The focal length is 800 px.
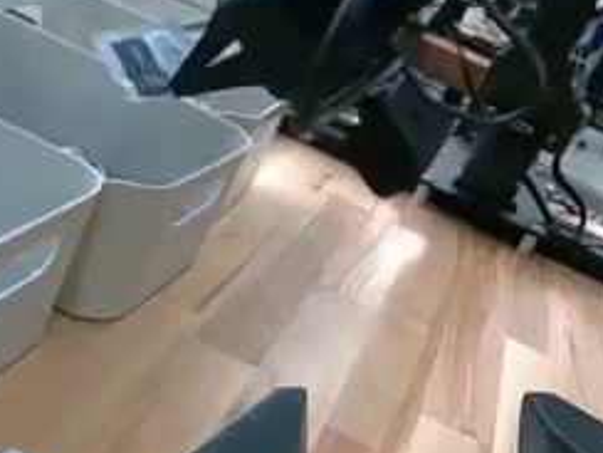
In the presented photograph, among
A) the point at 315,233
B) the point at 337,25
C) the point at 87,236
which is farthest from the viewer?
the point at 315,233

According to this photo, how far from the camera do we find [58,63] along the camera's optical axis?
1.686ft

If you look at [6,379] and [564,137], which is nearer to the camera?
[6,379]

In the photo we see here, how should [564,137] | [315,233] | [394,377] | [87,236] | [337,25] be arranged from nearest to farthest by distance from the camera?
[337,25] → [87,236] → [394,377] → [315,233] → [564,137]

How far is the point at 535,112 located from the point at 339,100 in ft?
1.371

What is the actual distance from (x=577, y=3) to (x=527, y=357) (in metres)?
0.281

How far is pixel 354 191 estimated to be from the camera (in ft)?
2.357

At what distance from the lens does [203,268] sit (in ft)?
1.615

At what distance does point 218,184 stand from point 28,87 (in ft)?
0.521

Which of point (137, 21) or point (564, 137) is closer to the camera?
point (137, 21)

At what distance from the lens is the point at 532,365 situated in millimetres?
530

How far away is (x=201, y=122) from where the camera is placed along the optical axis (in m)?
0.495

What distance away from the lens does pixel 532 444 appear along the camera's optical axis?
0.095 m

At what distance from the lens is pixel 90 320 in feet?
1.319

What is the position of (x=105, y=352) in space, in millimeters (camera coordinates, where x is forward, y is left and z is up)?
(382, 93, -61)

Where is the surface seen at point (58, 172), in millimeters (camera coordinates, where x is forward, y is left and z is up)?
(366, 108, 23)

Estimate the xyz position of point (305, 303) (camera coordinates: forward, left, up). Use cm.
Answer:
(49.9, -0.3, -4.8)

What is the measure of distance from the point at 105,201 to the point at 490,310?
327 millimetres

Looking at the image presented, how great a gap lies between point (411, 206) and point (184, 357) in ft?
1.235

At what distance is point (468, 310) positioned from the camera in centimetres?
57.3

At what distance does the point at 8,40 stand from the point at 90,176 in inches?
8.06

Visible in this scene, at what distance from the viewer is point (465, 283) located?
619mm

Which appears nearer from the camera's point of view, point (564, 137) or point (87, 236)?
point (87, 236)
